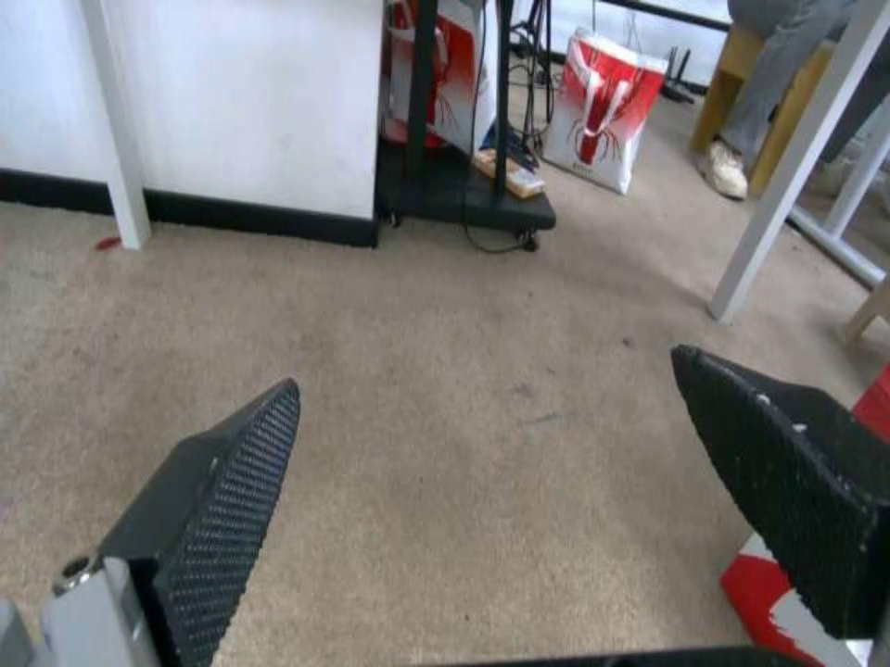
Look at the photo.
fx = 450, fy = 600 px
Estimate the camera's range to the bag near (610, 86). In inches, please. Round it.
52
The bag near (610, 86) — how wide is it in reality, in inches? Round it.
11
